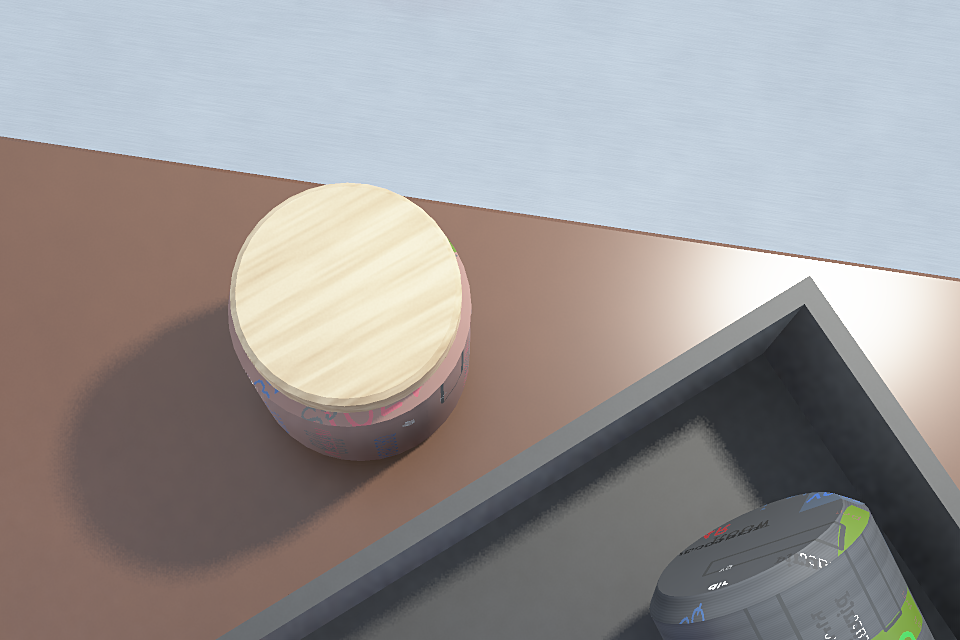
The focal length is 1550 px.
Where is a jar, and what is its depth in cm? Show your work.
Pixel: (352, 320)
Endpoints: (228, 317), (470, 326)
Size in pixels = sqrt((470 - 228)^2 + (326 - 317)^2) = 242 px
Physical size ≈ 7.8 cm
Depth = focal length * physical size / size in pixels = 1550 * 7.8 / 242 = 50.0 cm
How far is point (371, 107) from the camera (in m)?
1.398
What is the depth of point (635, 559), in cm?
56.2
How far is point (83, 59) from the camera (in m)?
1.406
